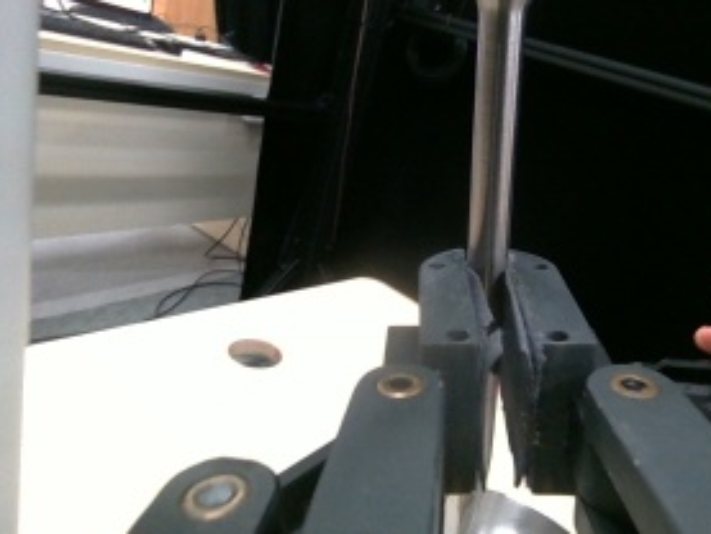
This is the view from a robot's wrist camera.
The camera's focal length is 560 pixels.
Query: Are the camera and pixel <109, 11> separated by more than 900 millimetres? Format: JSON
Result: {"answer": true}
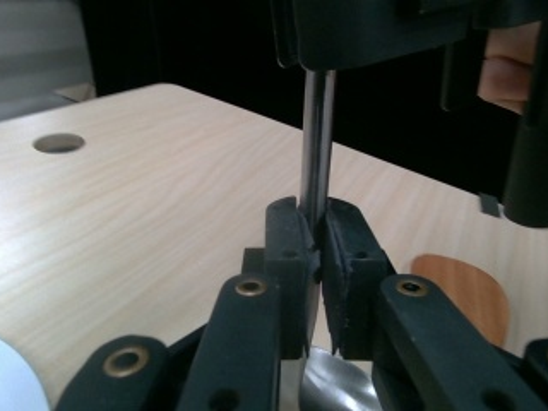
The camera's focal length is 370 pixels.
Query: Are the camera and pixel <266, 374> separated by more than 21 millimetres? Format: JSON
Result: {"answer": true}
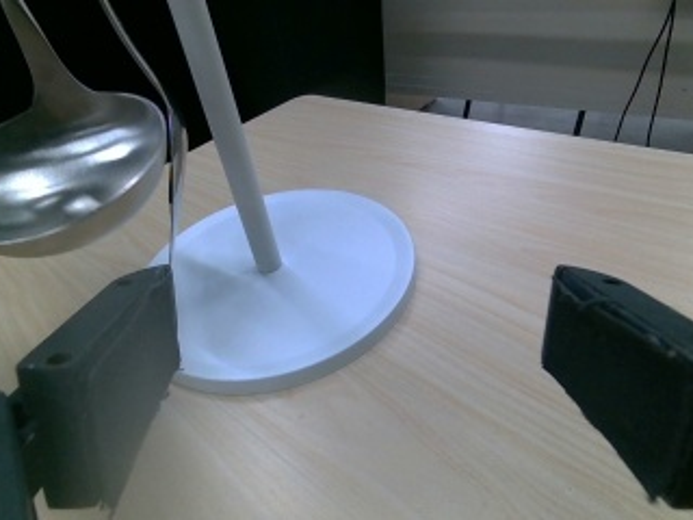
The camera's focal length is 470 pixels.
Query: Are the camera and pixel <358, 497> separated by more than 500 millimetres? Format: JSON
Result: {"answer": false}
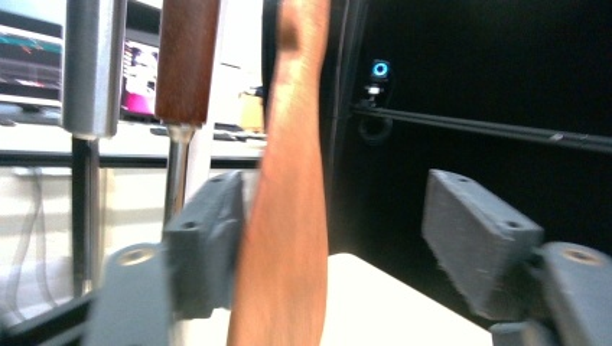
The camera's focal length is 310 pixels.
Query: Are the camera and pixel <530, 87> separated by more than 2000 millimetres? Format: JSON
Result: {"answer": false}
